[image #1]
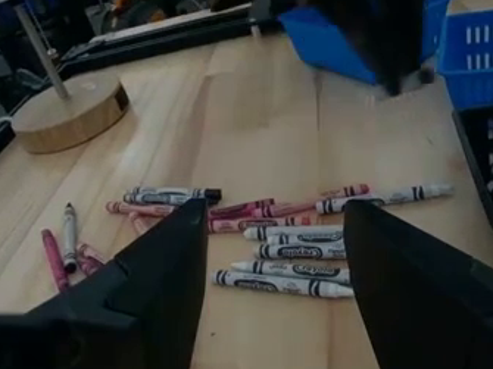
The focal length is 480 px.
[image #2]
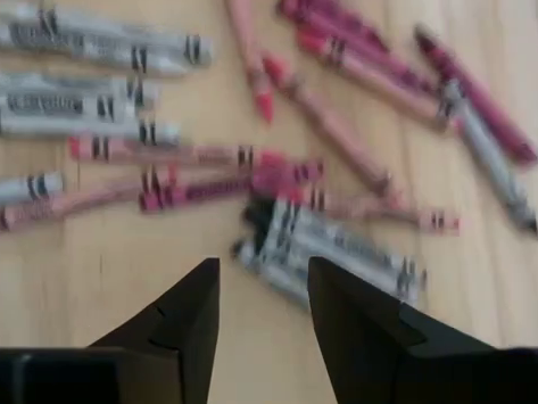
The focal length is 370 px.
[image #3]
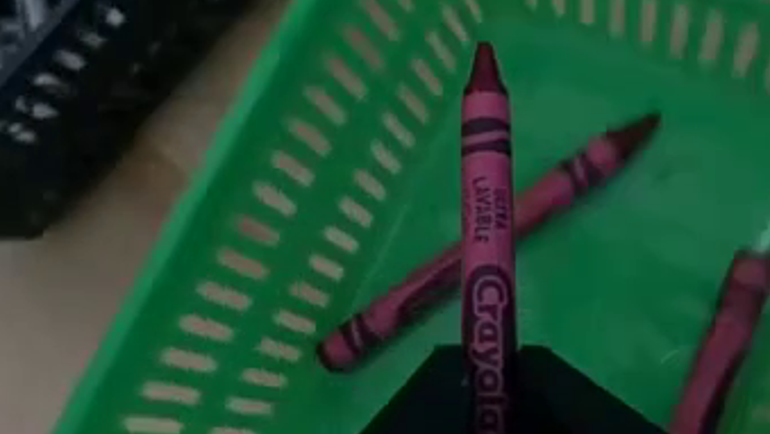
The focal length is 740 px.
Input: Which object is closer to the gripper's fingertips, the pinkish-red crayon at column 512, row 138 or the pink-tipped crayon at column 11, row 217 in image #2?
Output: pink-tipped crayon
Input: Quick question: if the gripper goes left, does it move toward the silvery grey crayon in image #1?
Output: no
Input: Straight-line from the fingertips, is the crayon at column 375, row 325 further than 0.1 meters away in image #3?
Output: no
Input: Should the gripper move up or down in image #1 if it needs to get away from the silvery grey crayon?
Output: up
